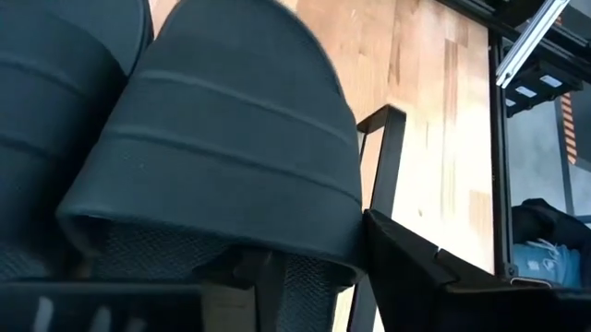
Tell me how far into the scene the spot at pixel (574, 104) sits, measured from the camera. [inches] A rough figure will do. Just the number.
78
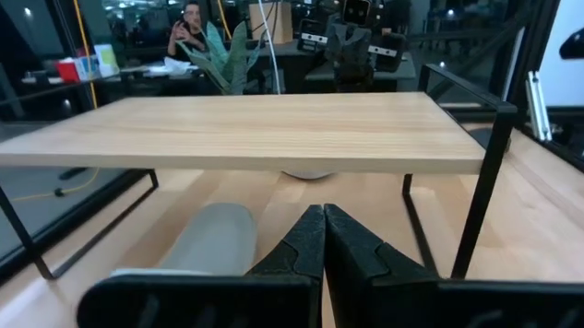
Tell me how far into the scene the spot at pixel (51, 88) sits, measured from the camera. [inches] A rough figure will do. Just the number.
87
